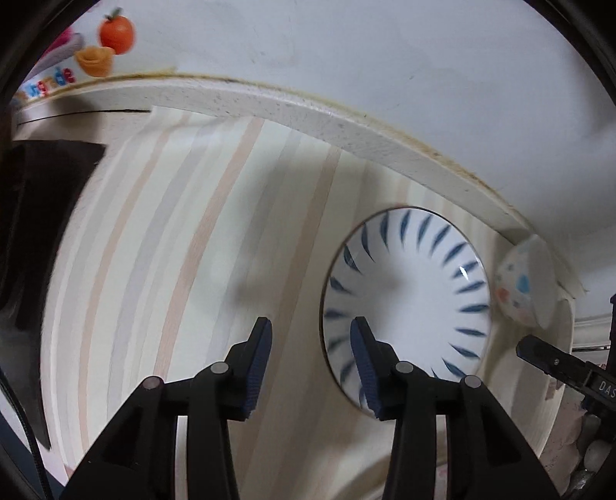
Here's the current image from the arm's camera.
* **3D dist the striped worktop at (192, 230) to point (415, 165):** 9 inches.
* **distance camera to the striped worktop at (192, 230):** 7 inches.
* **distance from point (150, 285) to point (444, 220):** 11 inches.
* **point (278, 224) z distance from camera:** 7 inches.
